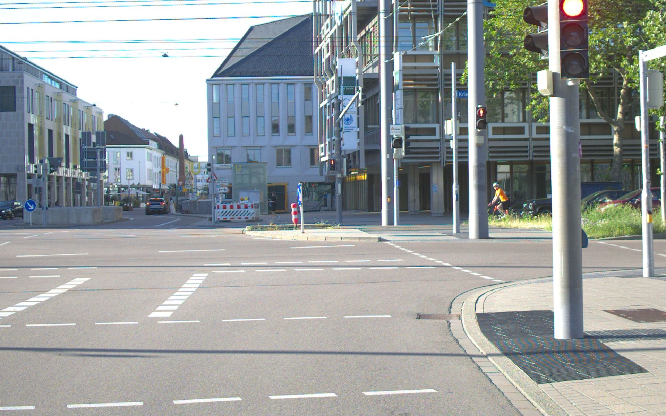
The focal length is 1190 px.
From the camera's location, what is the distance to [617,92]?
67853 mm

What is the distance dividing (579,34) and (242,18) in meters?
25.1

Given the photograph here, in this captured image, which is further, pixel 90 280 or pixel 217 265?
pixel 217 265

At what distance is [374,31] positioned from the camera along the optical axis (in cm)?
7330

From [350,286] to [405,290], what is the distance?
111cm

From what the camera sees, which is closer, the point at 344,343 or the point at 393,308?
the point at 344,343

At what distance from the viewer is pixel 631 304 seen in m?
14.6

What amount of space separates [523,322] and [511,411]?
5.08 meters

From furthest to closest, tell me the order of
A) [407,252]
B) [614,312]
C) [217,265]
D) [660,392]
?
[407,252] → [217,265] → [614,312] → [660,392]

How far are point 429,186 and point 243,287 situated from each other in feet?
189

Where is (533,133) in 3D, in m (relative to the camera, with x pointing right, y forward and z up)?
(11.32, 66.24, 3.86)

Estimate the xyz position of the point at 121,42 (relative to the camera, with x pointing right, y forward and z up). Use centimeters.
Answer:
(-592, 3366, 454)

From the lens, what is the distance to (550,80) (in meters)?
66.2

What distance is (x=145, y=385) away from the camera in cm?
896

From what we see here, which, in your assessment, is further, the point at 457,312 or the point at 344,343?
the point at 457,312

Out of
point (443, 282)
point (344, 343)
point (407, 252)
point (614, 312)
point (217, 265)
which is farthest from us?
point (407, 252)

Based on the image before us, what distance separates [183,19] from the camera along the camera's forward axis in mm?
36892

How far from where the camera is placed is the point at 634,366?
9.63 meters

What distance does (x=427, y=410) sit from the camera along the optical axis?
807 cm

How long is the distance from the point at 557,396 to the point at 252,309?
641 cm

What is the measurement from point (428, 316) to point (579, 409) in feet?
19.2

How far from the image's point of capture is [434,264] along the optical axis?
22349mm

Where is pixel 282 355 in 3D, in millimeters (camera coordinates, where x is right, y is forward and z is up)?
(-434, 10602, -1341)
